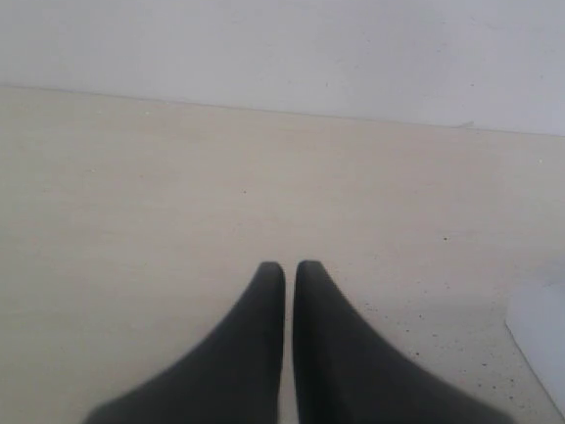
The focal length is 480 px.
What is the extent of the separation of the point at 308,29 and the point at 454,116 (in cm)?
26.7

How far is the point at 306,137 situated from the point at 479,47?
0.276 m

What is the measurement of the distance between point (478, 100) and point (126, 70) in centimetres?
51.5

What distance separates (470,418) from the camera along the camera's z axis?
5.6 centimetres

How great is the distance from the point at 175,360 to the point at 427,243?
0.272 m

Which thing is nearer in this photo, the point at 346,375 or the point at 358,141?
the point at 346,375

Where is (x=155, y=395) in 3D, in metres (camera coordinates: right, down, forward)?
(-0.016, 0.023, 0.062)

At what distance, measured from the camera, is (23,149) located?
54.8 centimetres

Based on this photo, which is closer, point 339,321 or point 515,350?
point 339,321

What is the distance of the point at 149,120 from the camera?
645 mm

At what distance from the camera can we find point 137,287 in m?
0.392

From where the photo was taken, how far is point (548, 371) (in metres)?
0.345

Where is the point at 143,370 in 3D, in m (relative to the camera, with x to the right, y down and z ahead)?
(-0.092, 0.105, 0.330)

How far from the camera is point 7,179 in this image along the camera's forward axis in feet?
1.626

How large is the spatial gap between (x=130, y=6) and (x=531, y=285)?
555 mm

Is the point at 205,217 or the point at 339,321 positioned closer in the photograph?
the point at 339,321

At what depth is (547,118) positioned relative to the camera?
74.7 cm

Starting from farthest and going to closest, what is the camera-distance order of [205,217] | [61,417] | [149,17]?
[149,17]
[205,217]
[61,417]

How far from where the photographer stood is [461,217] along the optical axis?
531 mm

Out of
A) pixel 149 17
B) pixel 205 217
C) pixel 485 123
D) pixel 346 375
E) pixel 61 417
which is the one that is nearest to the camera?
pixel 346 375

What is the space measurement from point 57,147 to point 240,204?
9.09 inches

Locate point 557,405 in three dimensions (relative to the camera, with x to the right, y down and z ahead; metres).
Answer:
(0.189, 0.133, 0.337)

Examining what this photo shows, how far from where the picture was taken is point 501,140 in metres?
0.724
